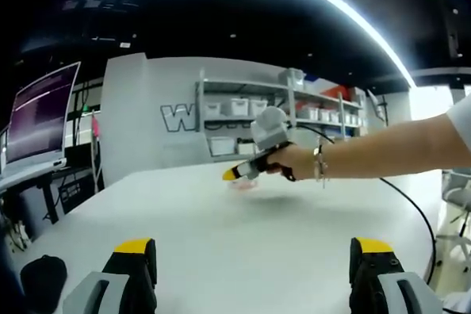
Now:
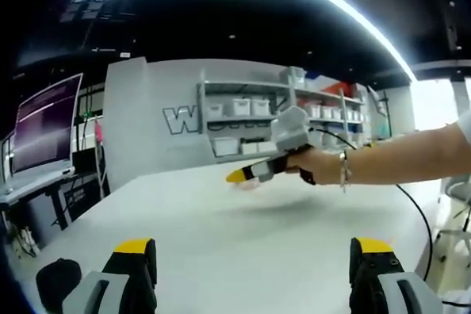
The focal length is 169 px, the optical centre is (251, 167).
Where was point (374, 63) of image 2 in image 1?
[374, 68]
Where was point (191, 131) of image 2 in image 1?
[188, 129]
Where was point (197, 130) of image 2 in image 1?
[194, 128]
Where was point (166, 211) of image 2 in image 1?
[161, 207]
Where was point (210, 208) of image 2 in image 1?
[206, 205]
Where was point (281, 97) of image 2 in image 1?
[279, 99]
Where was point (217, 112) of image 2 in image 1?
[215, 111]
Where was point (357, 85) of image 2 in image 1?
[355, 89]
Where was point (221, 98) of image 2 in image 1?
[219, 97]
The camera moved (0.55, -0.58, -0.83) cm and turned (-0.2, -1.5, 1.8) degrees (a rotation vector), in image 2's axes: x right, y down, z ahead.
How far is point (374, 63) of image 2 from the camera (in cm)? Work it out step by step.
In image 1: (374, 68)
Lens distortion: too large to triangulate
Depth by eye ≈ 278.2 cm
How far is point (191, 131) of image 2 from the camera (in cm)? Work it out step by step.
In image 1: (188, 129)
Lens distortion: too large to triangulate
Depth by eye ≈ 265.0 cm
